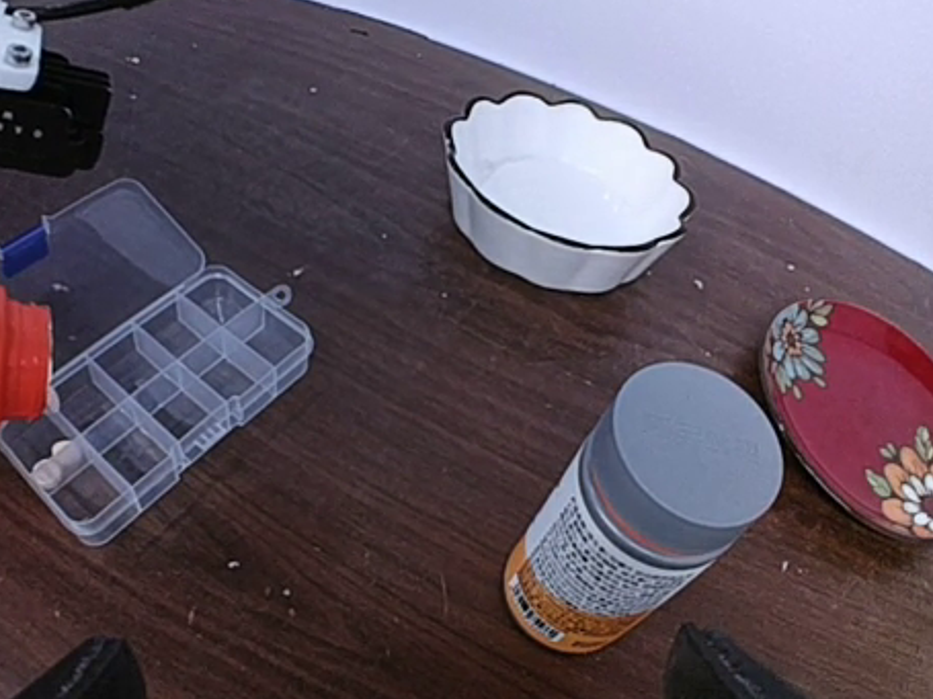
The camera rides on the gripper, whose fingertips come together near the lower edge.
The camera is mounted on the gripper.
> Find: distance between gripper tips and the white scalloped bowl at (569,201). [cm] Just the number.
34.3
> How far do I shift left or right to line up with the red dish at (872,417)? [cm]
25.8 right
